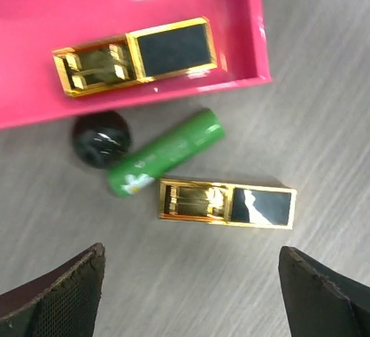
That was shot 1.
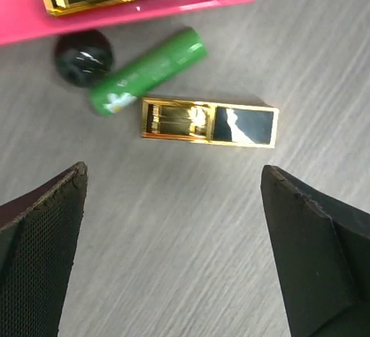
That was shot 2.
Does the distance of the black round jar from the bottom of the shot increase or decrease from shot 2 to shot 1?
decrease

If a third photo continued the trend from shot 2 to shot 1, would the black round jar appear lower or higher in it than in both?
lower

